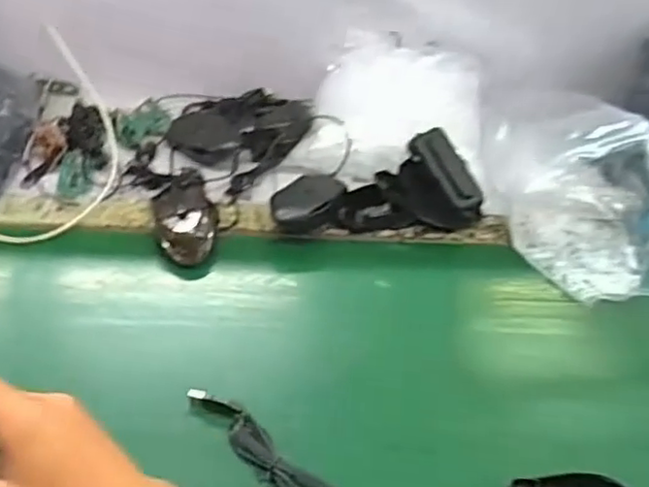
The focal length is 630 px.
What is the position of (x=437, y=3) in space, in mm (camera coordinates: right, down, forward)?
(226, -487, 1284)

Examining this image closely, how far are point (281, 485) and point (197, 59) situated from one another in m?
0.866

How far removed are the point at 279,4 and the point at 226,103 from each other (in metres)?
0.451

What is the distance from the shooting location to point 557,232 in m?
0.773

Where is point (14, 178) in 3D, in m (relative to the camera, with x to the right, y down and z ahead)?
(-0.357, -0.074, 0.694)

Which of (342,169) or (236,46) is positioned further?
(236,46)

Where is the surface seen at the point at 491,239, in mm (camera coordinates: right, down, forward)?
(190, -7, 760)

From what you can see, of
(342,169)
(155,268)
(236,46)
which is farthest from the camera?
(236,46)

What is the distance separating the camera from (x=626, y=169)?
81.9cm

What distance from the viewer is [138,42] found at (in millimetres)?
1069

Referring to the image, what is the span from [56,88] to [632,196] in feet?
2.488

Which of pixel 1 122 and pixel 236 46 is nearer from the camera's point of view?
pixel 1 122

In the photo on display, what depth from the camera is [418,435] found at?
0.692 meters

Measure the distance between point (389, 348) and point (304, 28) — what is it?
0.770 meters

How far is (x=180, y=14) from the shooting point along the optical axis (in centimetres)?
112.2

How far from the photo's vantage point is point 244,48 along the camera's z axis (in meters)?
1.200

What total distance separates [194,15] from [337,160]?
0.538 meters

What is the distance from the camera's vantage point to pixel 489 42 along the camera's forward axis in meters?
1.298

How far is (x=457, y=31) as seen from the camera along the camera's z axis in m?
1.311

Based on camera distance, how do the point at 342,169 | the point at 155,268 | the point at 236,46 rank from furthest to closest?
1. the point at 236,46
2. the point at 342,169
3. the point at 155,268

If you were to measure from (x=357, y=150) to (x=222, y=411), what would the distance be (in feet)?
1.255

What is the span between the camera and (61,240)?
652 mm

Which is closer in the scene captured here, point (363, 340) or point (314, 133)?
point (363, 340)
